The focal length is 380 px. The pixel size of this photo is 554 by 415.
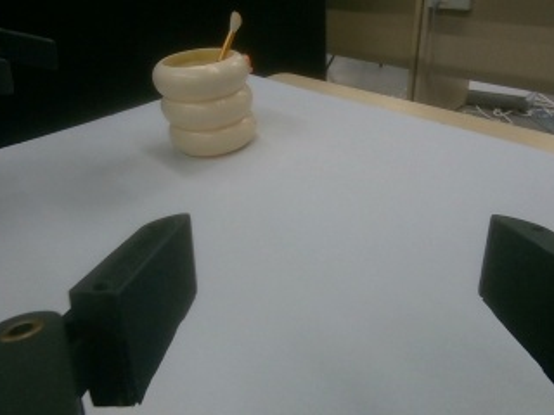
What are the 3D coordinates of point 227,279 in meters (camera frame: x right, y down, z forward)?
(-0.035, 0.052, 0.273)

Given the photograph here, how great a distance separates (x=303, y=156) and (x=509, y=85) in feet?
4.679

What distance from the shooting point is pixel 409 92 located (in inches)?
68.69

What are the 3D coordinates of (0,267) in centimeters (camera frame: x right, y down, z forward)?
(-21.5, 4.7, 30.7)

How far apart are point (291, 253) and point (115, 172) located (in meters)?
0.239

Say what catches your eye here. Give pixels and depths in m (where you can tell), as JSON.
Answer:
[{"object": "small brush", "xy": [231, 31]}, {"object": "cream ringed cup", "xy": [205, 104], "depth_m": 0.395}]

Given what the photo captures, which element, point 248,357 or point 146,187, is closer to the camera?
point 248,357

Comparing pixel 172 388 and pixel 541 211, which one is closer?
pixel 172 388

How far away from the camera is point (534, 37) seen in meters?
1.293

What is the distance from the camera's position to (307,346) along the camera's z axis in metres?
0.221

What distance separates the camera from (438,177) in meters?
0.354

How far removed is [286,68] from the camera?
143.0 cm

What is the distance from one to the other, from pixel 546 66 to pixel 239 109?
1.423 m

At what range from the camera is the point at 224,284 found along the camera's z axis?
270 millimetres

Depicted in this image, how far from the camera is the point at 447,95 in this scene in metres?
1.947

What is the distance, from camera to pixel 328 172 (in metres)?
0.382

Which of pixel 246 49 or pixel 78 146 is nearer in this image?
pixel 78 146

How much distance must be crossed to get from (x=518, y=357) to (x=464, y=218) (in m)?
0.128
